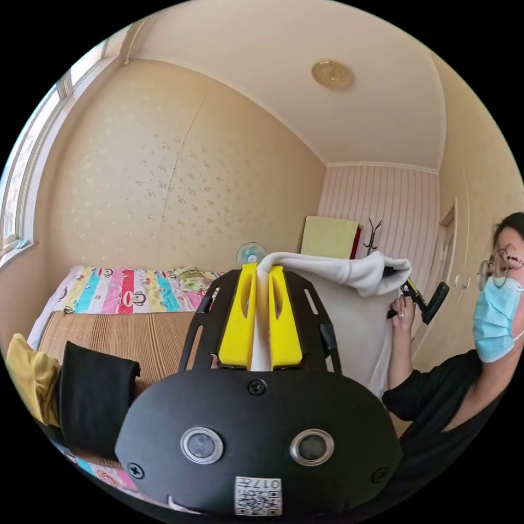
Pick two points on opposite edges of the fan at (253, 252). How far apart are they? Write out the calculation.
True size ~ 39.3 cm
Endpoints: (236, 256), (264, 250)
Size in the image = sqrt((264 - 236)**2 + (256 - 250)**2) = 29 px
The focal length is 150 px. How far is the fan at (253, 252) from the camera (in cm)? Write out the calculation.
Distance = focal length * true size / size in the image = 150 * 39.3 / 29 = 203.3 cm
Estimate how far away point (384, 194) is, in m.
2.41
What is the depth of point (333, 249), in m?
2.78
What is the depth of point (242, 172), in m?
2.00
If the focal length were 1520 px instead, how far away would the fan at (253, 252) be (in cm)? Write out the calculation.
Distance = focal length * true size / size in the image = 1520 * 39.3 / 29 = 2059.9 cm
